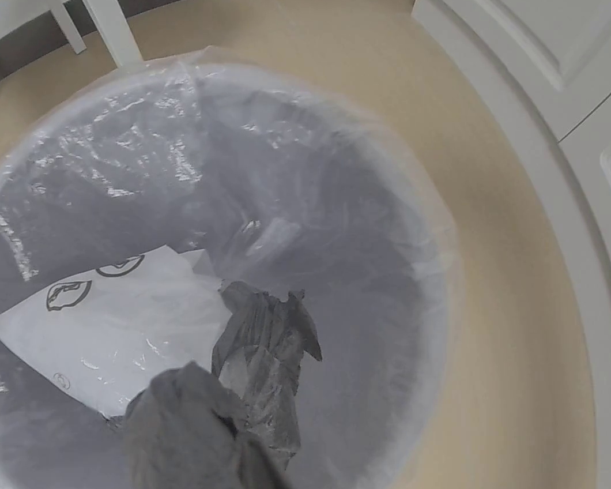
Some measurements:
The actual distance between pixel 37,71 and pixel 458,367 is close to 93.1 centimeters.
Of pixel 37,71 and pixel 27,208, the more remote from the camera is pixel 37,71.
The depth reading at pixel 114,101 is 11.8 centimeters.
